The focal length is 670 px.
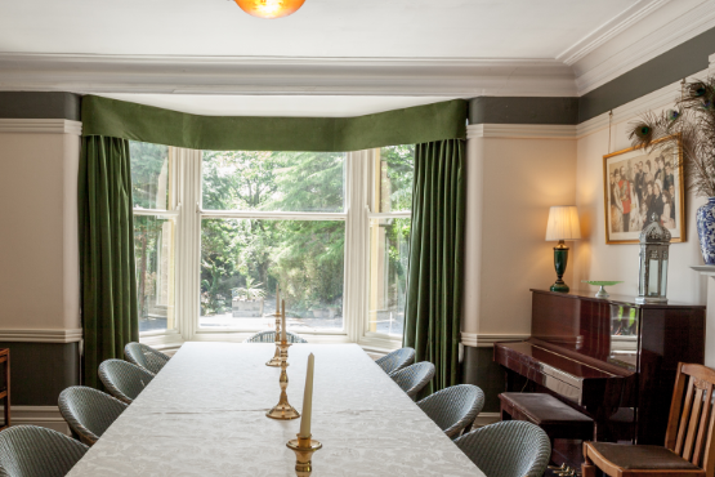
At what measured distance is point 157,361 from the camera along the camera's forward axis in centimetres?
386

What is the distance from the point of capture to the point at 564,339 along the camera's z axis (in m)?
4.30

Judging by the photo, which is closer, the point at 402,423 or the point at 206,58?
the point at 402,423

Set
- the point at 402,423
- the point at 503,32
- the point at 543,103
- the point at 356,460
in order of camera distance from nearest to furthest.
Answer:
the point at 356,460 → the point at 402,423 → the point at 503,32 → the point at 543,103

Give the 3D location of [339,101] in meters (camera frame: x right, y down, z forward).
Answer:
(-0.15, -1.00, 5.01)

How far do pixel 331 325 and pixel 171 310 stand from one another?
1372mm

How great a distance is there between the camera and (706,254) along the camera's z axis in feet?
10.3

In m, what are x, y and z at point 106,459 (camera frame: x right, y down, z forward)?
(-0.70, 0.62, 1.77)

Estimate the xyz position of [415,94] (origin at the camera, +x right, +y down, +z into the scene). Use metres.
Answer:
(0.39, -1.01, 4.91)

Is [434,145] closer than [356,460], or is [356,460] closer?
[356,460]

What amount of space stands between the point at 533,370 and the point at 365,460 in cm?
253

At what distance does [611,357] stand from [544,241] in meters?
1.42

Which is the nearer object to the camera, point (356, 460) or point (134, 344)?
point (356, 460)

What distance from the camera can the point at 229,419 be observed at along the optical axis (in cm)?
224

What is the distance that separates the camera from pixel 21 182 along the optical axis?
4.59 m

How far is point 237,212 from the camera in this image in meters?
5.66

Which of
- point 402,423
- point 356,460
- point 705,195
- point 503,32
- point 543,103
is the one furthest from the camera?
point 543,103

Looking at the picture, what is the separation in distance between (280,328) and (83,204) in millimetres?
2449

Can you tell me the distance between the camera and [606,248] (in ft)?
14.8

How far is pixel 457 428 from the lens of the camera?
8.31 ft

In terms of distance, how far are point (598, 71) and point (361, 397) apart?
3057 millimetres

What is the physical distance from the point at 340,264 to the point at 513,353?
180cm

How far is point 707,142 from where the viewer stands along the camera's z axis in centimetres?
330
